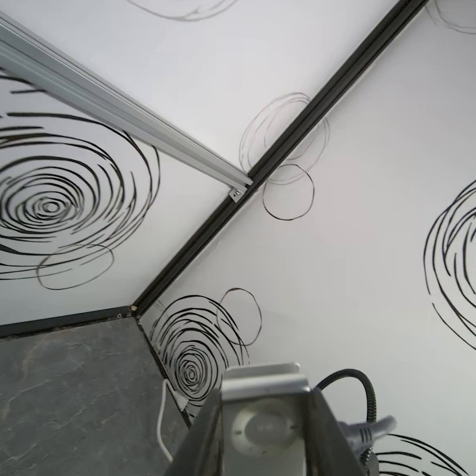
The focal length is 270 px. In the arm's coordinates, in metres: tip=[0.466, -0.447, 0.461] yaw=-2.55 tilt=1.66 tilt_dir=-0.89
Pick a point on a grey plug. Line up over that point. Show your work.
Grey plug: pixel (370, 431)
Spot straight below the gripper: (265, 398)
Offset right in the picture ≈ 0.054 m
Offset up in the picture ≈ 0.012 m, after correcting for the viewing angle (in raw pixels, the point is below the landing spot)
Picture right, in the arm's axes = (cos(yaw), sin(yaw)) = (cos(-2.55), sin(-2.55)) = (-0.830, -0.558)
Picture up, in the arm's axes = (-sin(yaw), cos(yaw)) = (0.558, -0.830)
Move = offset right × picture right + offset up × picture up = 0.054 × (-0.830, -0.558) + 0.012 × (0.558, -0.830) = (-0.038, -0.040) m
Goal = tip + move = (0.466, -0.447) + (-0.038, -0.040) = (0.428, -0.487) m
Length of the move = √((-0.038)² + (-0.040)²) = 0.055 m
Lined up before moving (within 0.02 m)? 0.055 ≥ 0.02, so no
